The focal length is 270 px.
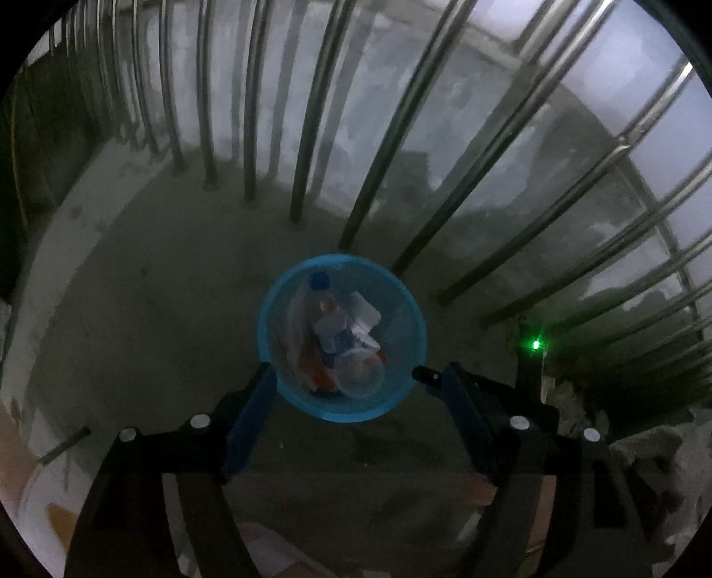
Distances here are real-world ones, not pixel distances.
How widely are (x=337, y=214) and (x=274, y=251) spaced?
0.187 m

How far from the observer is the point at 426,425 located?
527 millimetres

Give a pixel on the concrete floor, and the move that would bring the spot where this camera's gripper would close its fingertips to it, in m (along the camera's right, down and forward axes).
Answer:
[155, 311], offset (-0.425, -0.010, 0.341)

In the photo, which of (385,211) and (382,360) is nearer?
(382,360)

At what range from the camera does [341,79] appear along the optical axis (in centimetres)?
36.6

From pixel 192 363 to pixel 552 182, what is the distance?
75.8 cm

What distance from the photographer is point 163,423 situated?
1.276 feet

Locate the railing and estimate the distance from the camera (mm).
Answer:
[311,132], 387 mm

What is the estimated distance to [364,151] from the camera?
0.492 meters

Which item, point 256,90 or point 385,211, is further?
point 385,211

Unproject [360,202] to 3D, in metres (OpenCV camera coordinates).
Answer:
(0.009, -0.175, 0.470)

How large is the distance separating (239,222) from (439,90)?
1.716 ft

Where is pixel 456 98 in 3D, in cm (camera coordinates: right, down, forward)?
(16.1, -32.2, 33.0)

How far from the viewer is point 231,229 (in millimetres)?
596

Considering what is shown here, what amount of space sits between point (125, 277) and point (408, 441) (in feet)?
2.411

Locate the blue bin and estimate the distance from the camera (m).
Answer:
(396,400), 0.368 m

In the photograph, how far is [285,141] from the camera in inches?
20.64

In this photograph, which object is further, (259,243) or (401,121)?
(259,243)

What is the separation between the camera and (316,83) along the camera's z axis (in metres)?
0.296

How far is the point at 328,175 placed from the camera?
0.578 meters
